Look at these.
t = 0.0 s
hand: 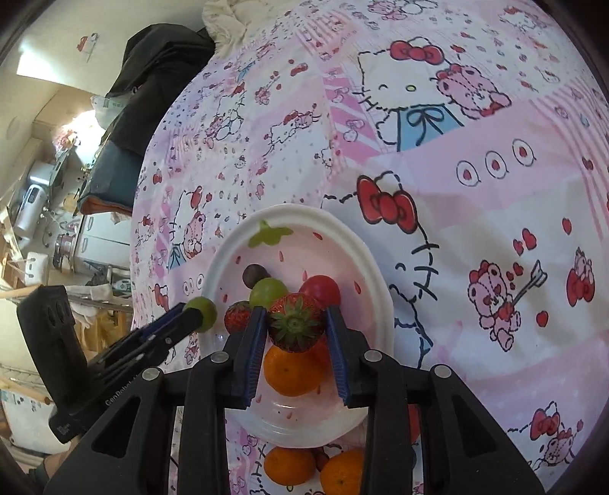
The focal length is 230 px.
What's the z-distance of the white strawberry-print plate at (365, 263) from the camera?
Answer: about 136 mm
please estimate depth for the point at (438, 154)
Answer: about 117 mm
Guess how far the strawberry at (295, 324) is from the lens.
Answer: about 114 mm
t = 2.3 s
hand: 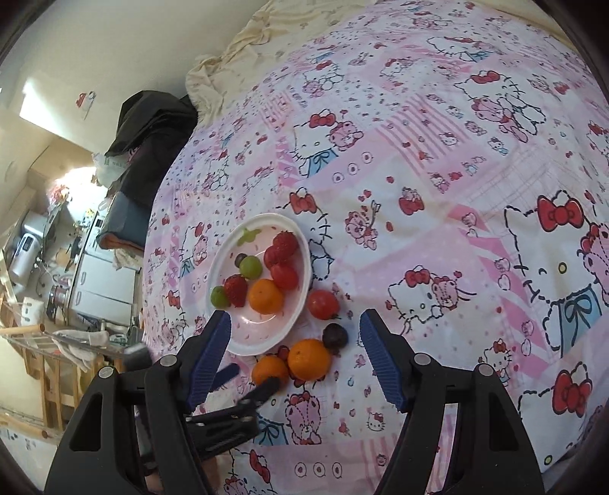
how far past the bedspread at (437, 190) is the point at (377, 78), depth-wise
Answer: about 95 mm
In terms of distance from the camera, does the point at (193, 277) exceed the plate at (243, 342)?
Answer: yes
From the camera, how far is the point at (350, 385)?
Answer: about 191 mm
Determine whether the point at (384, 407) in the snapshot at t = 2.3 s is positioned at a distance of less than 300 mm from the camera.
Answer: yes
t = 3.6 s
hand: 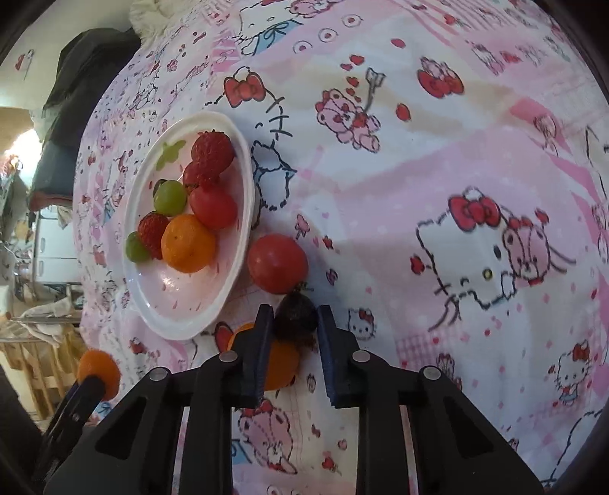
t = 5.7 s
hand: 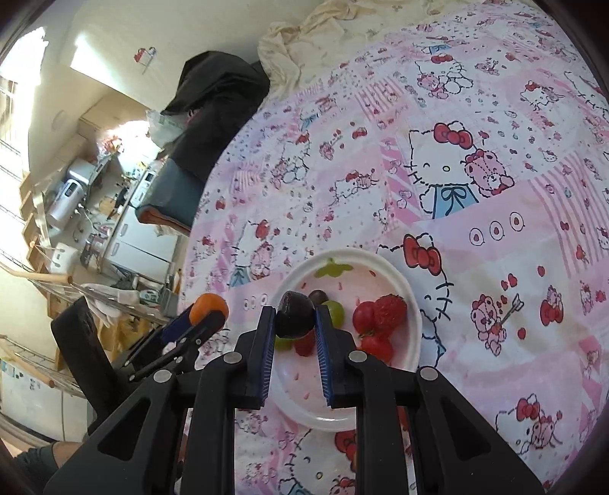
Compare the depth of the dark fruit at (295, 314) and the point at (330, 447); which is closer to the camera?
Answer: the dark fruit at (295, 314)
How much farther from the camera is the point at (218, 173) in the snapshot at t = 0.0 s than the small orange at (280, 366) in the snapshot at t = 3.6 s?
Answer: 177 mm
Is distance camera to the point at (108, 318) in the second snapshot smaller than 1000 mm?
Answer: no
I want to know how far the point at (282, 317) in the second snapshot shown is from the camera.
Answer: about 286 mm
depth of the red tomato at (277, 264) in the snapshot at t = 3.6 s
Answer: about 114 mm
